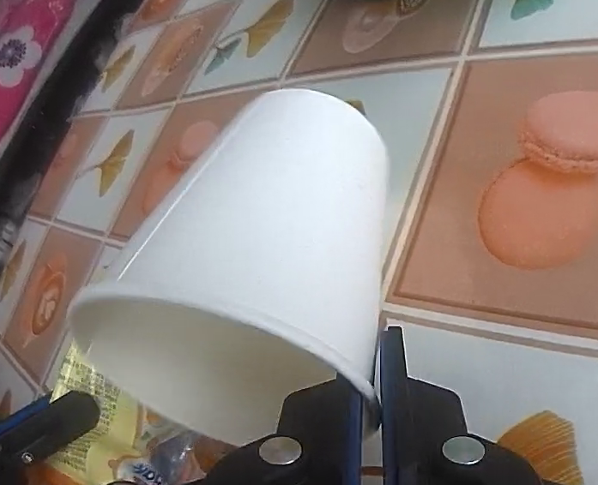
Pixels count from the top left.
Give a pixel on a paper cup, and its distance along the optical axis in cm.

(254,248), 11.3 cm

Which is further into the scene, pixel (253,270) or pixel (65,37)?

Pixel (65,37).

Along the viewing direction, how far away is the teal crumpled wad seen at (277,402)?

I don't see any teal crumpled wad in this image.

